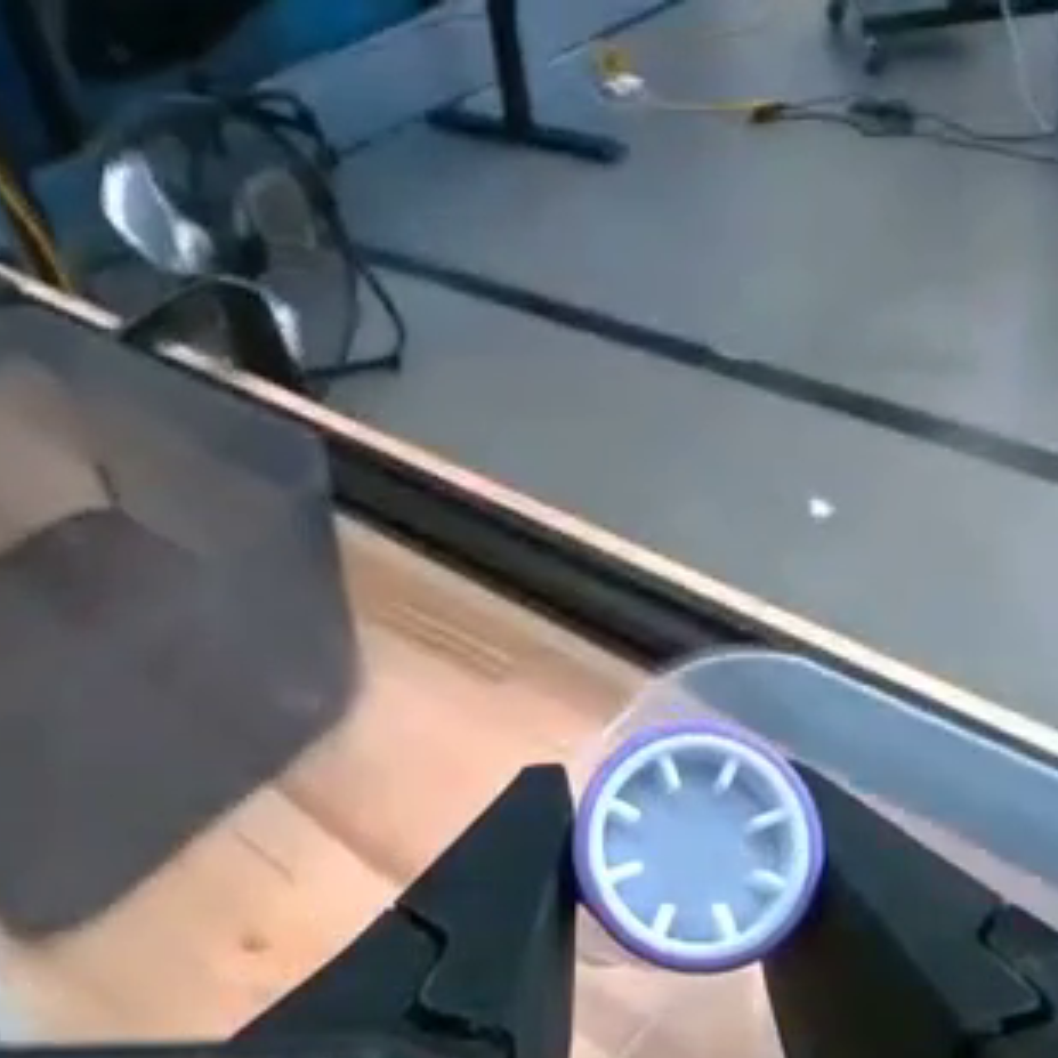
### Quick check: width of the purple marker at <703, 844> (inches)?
0.7 in.

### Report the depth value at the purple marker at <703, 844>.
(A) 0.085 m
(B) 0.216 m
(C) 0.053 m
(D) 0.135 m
(A) 0.085 m

